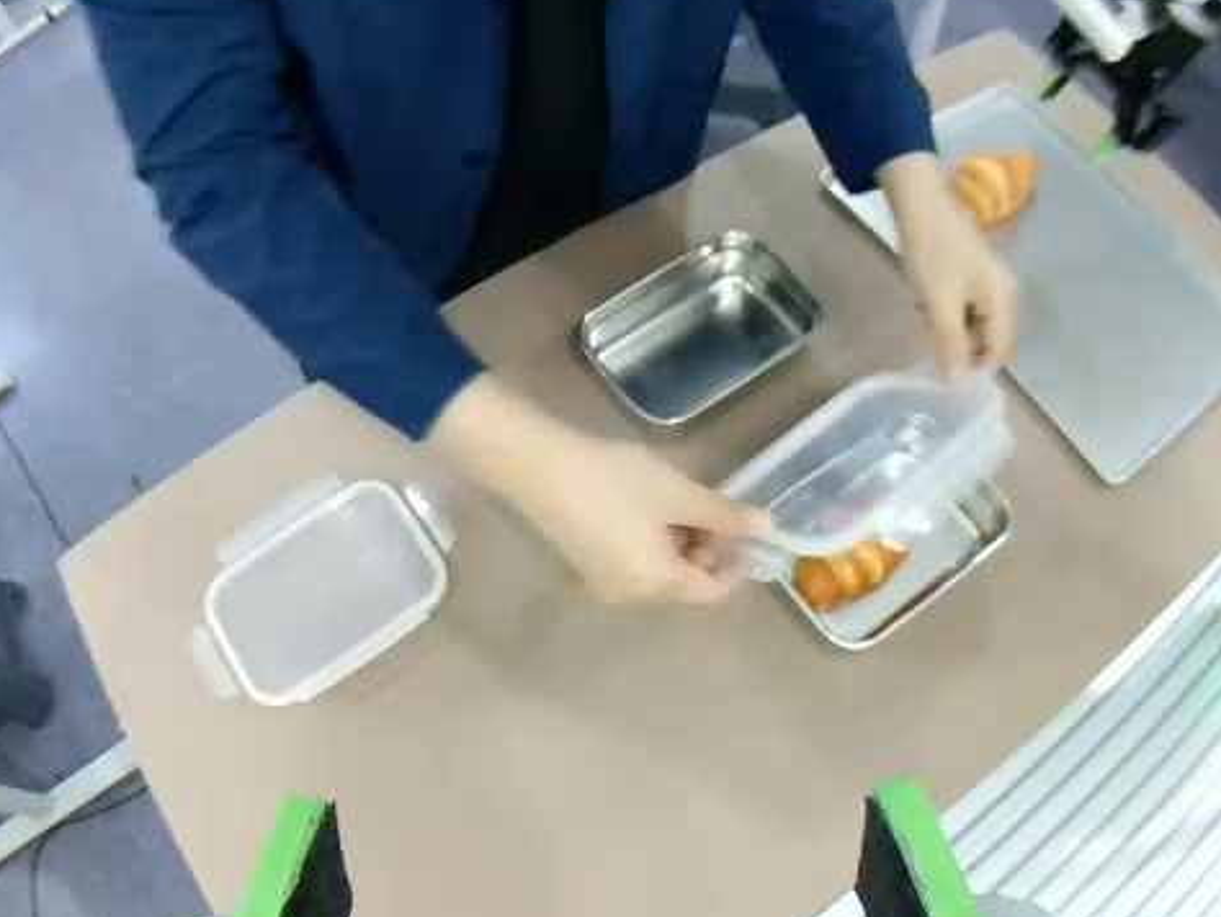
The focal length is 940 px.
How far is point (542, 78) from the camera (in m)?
0.640
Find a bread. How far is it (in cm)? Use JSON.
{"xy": [993, 181], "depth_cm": 79.6}
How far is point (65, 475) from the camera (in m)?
1.772
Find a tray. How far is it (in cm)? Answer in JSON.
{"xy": [704, 323], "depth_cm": 80.2}
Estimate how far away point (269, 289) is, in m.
0.530
